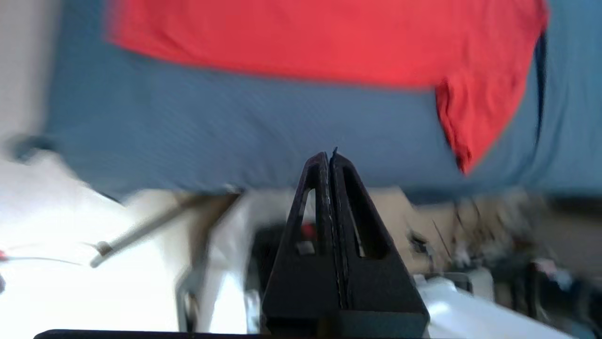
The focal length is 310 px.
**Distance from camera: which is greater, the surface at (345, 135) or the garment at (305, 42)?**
The farther one is the surface at (345, 135).

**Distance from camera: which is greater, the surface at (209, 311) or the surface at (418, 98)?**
The farther one is the surface at (209, 311).

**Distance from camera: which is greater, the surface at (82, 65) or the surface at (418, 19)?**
The farther one is the surface at (418, 19).

